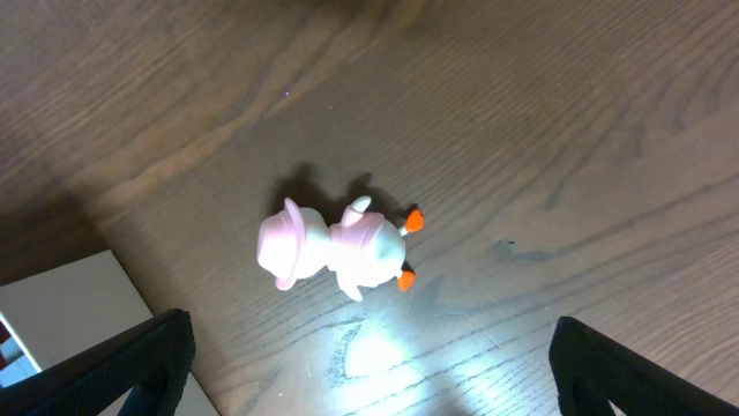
How long is the hat please? No need to be exact. Tell me briefly. About 5 cm, I think.
